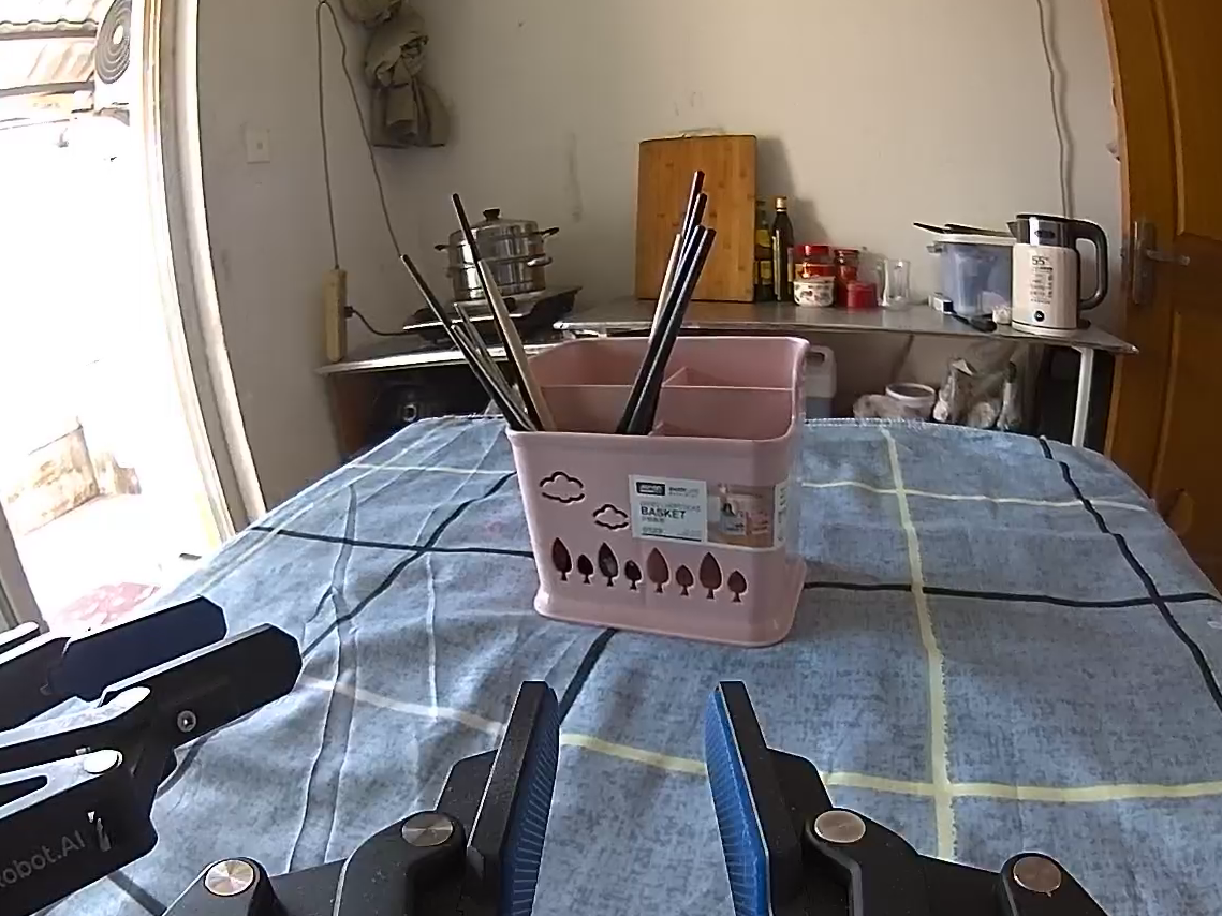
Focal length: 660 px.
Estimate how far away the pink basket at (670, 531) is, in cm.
33.8
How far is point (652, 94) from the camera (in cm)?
143.4
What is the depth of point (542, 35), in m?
1.415
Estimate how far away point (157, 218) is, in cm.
105.6
